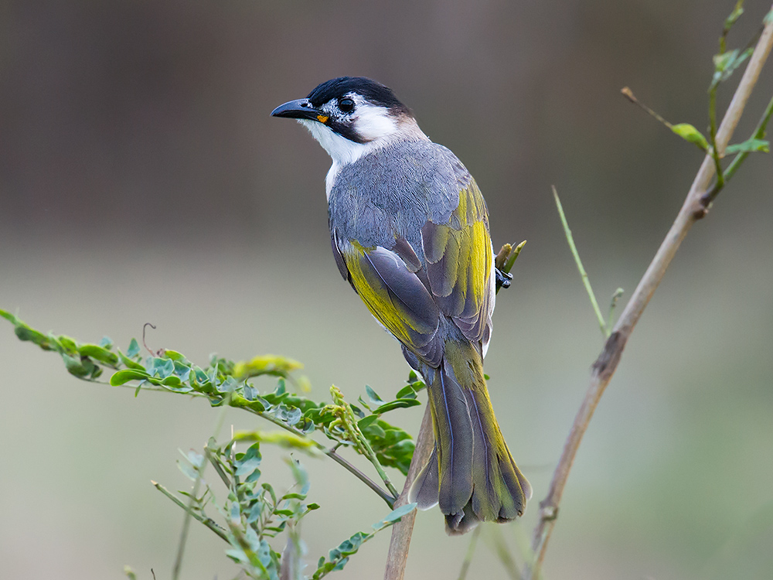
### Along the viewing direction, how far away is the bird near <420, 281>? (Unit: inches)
15.8

